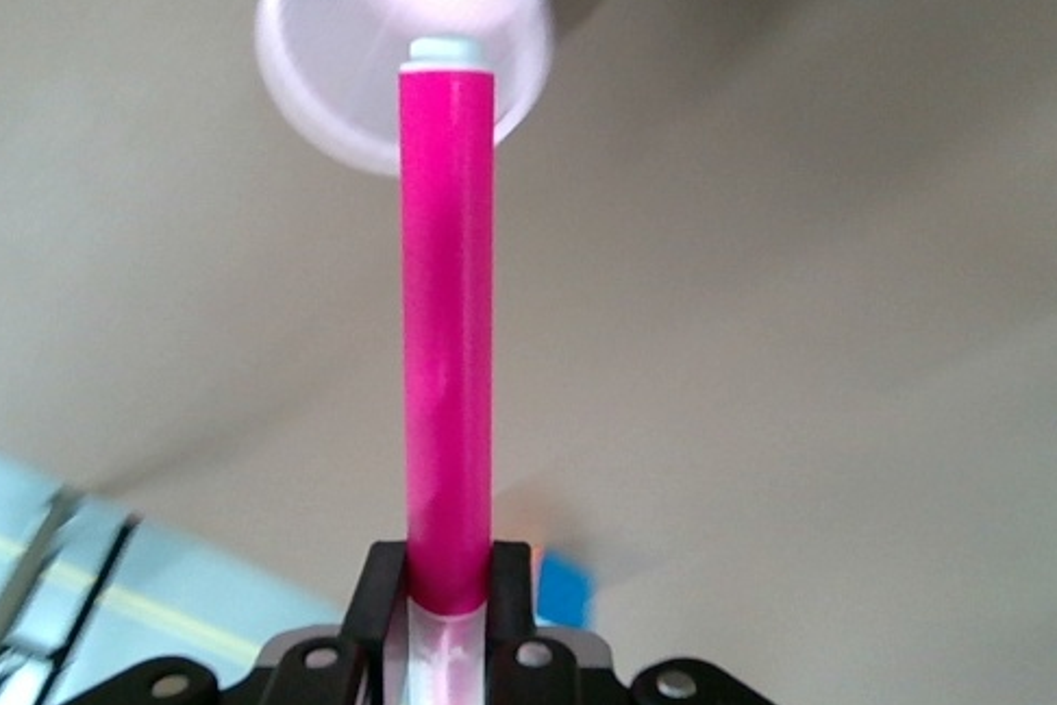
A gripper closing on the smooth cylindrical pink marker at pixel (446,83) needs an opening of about 13 mm.
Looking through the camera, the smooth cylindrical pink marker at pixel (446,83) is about 115 mm away.
